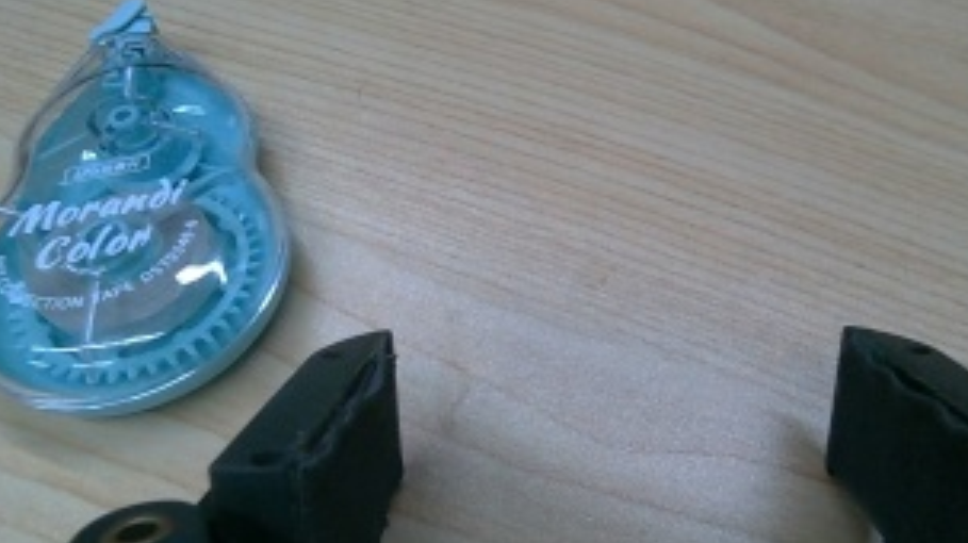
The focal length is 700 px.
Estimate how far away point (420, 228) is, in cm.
13.1
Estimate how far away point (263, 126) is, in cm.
14.5
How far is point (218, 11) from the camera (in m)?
0.164
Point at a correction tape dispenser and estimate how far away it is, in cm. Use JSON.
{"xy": [119, 269], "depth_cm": 10.7}
